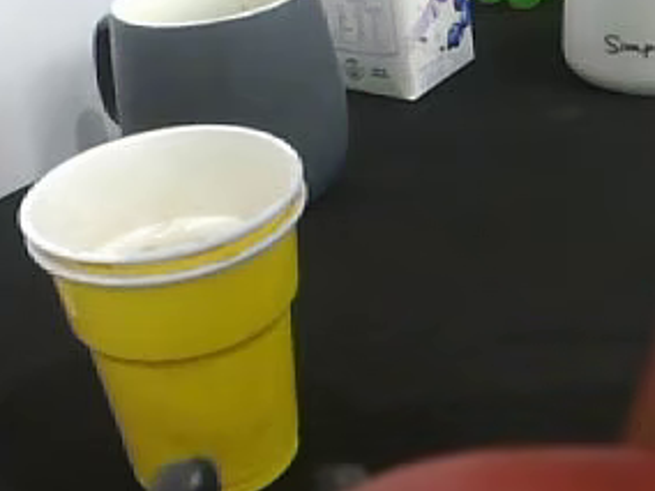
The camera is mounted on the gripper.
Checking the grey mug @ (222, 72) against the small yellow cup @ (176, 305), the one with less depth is the small yellow cup.
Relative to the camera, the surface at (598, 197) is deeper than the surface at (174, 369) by 15 centimeters.
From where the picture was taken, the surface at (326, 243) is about 42 centimeters away.
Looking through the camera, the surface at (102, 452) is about 32 centimeters away.
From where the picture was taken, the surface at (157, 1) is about 45 centimeters away.
